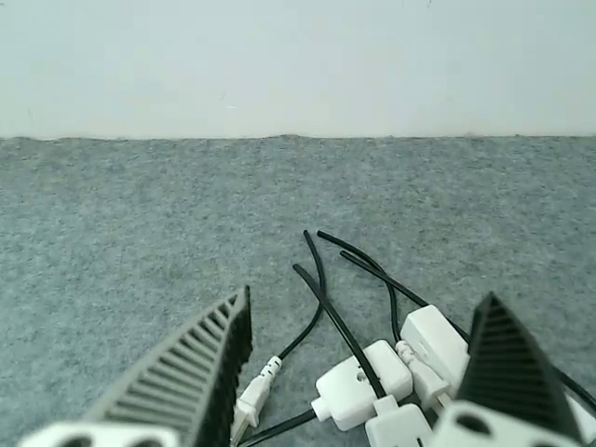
Operator: Report the depth value at the point at 575,128.
Robot: about 0.382 m
Operator: Report the depth value at the point at 588,200.
Robot: about 0.302 m
Operator: Report the depth value at the point at 267,353.
Robot: about 0.252 m
Operator: Report the depth value at the point at 19,51.
Robot: about 0.414 m
Operator: Report the depth value at the point at 243,229.
Robot: about 0.316 m
Operator: Report the depth value at the point at 178,129.
Robot: about 0.437 m
Operator: Range to the point at 433,236?
Robot: about 0.296 m
